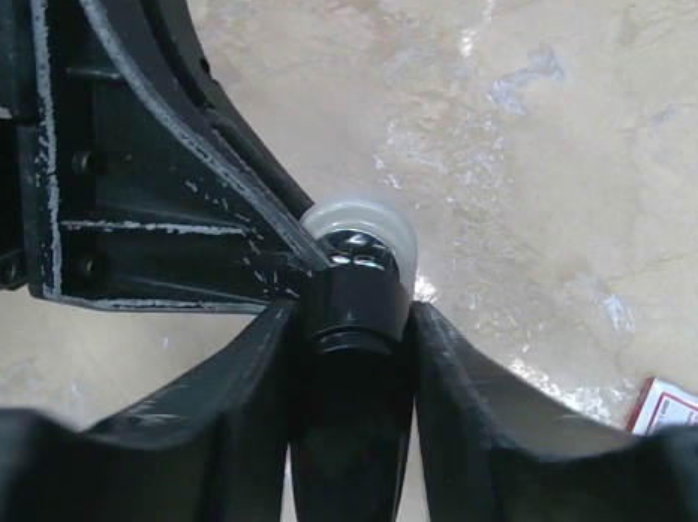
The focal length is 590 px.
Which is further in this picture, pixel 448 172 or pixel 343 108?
pixel 343 108

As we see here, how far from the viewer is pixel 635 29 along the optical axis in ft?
1.280

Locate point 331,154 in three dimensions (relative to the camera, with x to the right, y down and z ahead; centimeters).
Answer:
(-1.2, -7.4, 40.7)

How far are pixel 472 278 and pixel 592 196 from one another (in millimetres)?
92

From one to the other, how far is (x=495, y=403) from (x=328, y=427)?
0.050 metres

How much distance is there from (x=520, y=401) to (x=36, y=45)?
0.420 ft

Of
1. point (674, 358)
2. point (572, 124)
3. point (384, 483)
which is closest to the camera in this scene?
point (384, 483)

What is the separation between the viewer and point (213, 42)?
0.450m

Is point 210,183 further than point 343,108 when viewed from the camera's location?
No

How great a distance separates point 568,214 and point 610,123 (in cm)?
6.9

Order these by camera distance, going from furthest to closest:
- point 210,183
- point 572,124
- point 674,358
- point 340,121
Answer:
point 340,121
point 572,124
point 674,358
point 210,183

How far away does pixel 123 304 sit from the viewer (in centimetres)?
16.0

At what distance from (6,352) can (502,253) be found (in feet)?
1.126

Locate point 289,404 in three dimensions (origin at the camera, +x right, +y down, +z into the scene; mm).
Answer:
(-13, 31, 130)

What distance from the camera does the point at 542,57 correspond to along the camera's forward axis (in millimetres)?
397

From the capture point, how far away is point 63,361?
0.402m

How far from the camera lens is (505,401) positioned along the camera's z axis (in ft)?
0.272

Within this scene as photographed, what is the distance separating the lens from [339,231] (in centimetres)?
16.5

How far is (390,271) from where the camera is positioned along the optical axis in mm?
151

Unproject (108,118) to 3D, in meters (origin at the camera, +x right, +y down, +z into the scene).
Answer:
(-0.060, -0.036, 0.148)

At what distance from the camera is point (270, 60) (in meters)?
0.436

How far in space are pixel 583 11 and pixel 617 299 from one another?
0.205 metres

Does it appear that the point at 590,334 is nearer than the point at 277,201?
No
